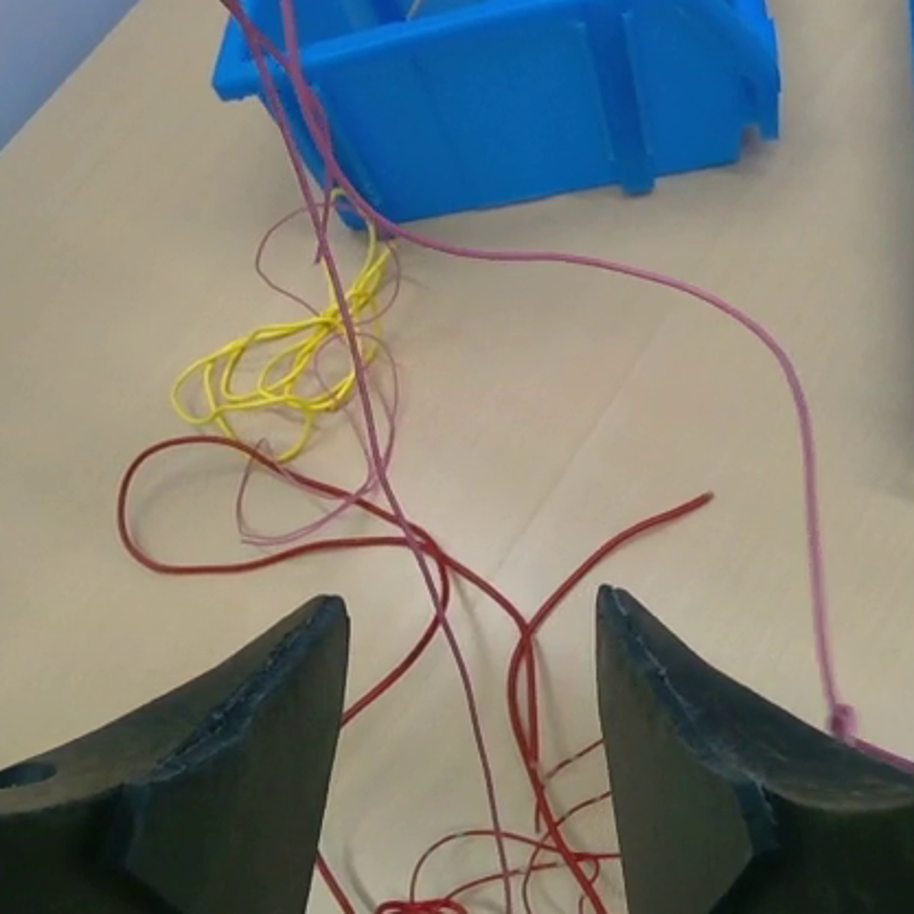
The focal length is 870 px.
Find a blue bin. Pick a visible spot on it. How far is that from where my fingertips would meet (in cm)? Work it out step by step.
Where the fingertips would meet: at (469, 611), depth ≈ 14.9 cm
Blue bin: at (474, 93), depth ≈ 37.8 cm
Ahead = object depth - fingertip depth = 37.8 - 14.9 = 22.9 cm
Right of the fingertips ≈ -0.6 cm
Down from the fingertips ≈ -19.8 cm
Distance = √(ahead² + right² + down²) = √(22.9² + (-0.6)² + (-19.8)²) = 30.3 cm
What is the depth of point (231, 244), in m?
0.494
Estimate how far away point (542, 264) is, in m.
0.425
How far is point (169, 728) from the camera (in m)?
0.087
